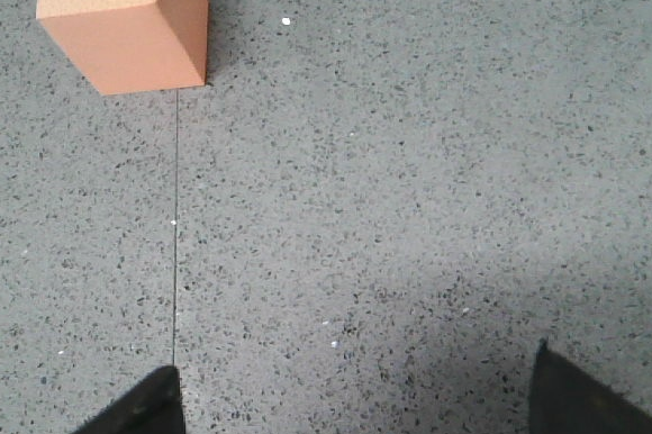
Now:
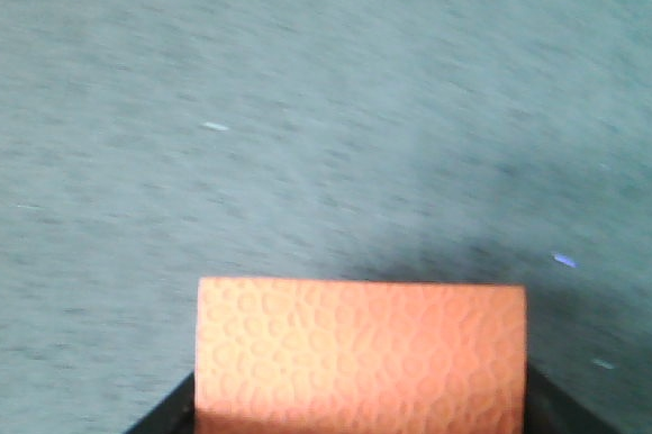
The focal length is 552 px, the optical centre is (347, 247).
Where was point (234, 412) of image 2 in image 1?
moved
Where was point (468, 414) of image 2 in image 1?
moved
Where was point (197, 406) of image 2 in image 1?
moved
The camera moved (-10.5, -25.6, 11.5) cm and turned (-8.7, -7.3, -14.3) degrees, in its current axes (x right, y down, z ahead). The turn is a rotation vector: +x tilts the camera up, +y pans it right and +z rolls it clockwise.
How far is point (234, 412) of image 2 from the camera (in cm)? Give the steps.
In image 1: it moved, so can't triangulate
Depth by eye ≈ 8.9 cm
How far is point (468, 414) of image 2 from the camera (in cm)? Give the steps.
In image 1: it moved, so can't triangulate
Depth by eye ≈ 9.1 cm
